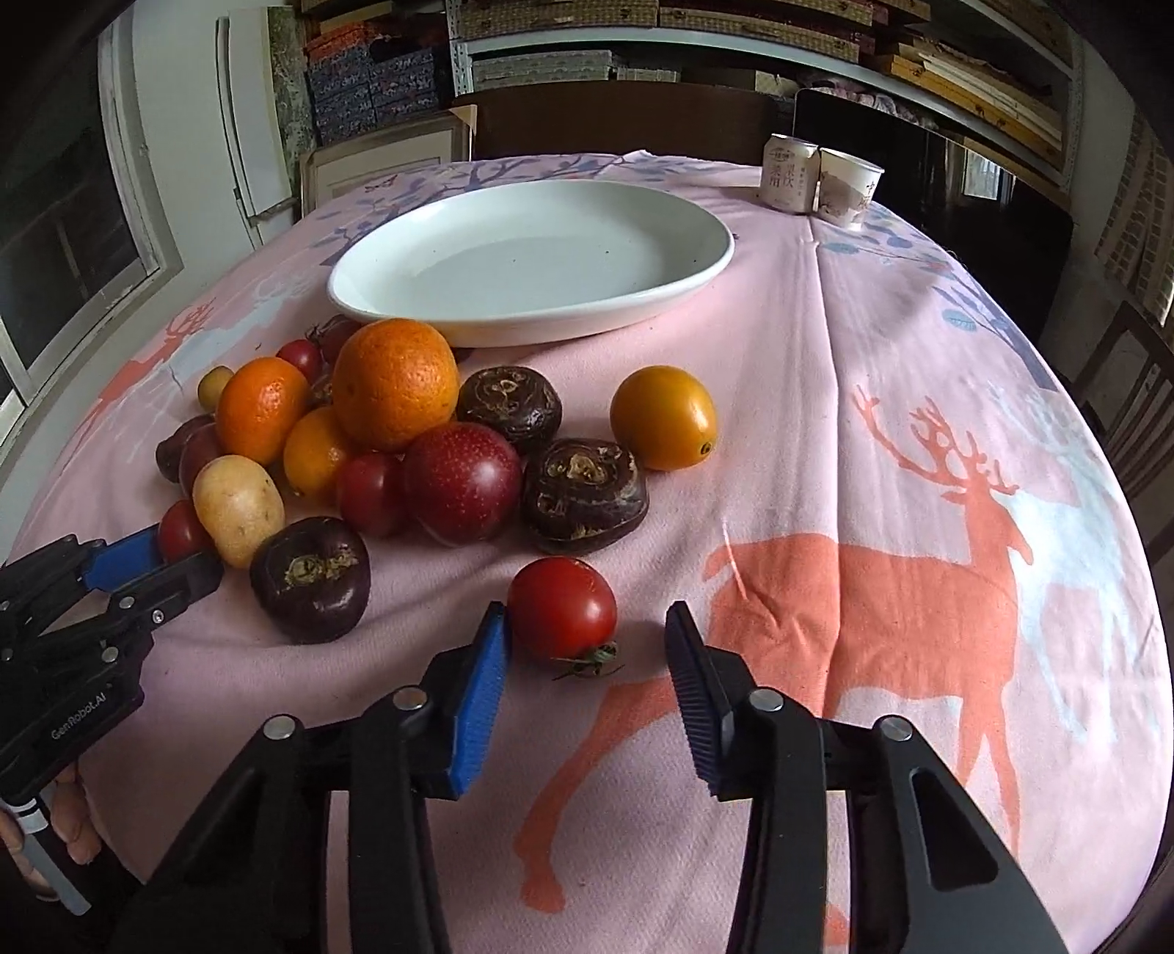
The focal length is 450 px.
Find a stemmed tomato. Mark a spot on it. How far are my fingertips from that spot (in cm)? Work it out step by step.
Where the fingertips would meet: pixel (594, 625), depth ≈ 12.9 cm
Stemmed tomato: pixel (562, 606), depth ≈ 11.1 cm
Forward = object depth - fingertip depth = 11.1 - 12.9 = -1.8 cm
Right of the fingertips ≈ -0.8 cm
Down from the fingertips ≈ -1.0 cm
Distance = √(forward² + right² + down²) = √((-1.8)² + (-0.8)² + (-1.0)²) = 2.2 cm
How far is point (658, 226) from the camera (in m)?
0.290
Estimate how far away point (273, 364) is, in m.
0.142
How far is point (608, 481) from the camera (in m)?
0.138
